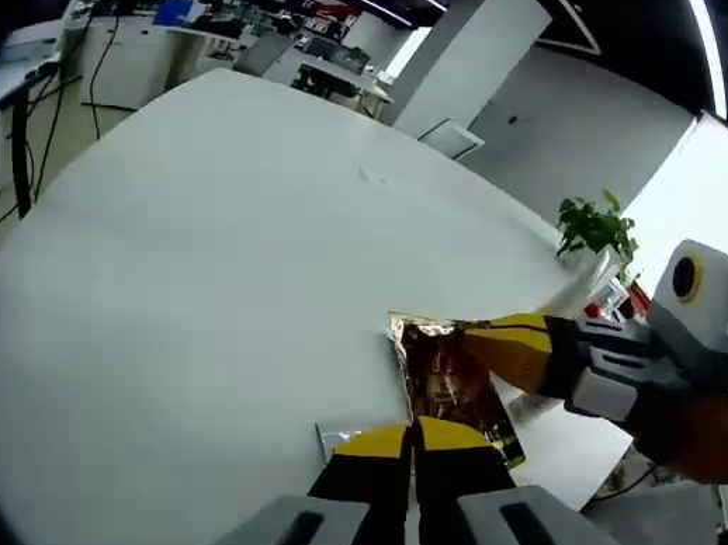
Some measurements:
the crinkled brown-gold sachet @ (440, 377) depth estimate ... 14.6 cm
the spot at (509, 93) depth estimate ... 294.3 cm
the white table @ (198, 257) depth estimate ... 23.3 cm
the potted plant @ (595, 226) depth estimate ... 79.9 cm
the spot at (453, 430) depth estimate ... 8.4 cm
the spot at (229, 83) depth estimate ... 63.0 cm
